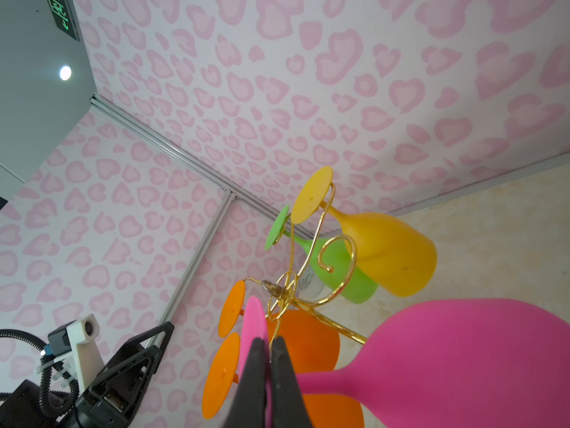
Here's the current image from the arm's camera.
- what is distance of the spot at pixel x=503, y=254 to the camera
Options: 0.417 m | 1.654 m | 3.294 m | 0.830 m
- 0.417 m
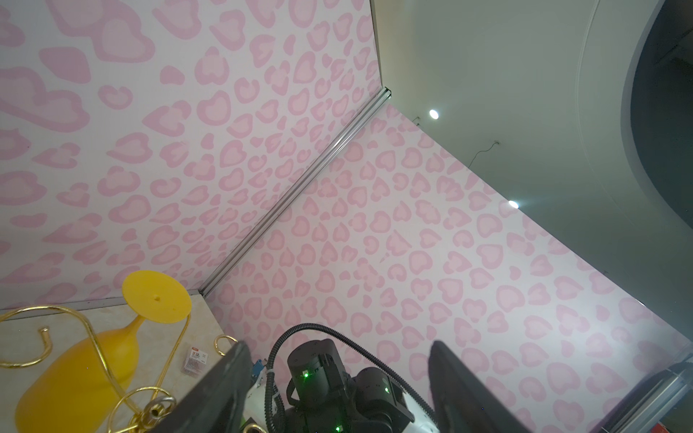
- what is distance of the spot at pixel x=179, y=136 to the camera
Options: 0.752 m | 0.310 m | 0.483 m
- 0.483 m
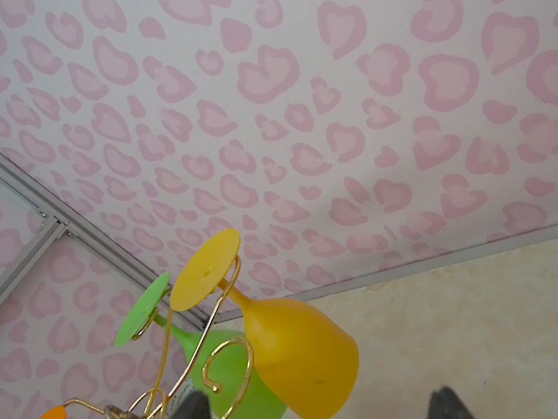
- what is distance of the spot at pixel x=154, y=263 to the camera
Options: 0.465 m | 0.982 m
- 0.982 m
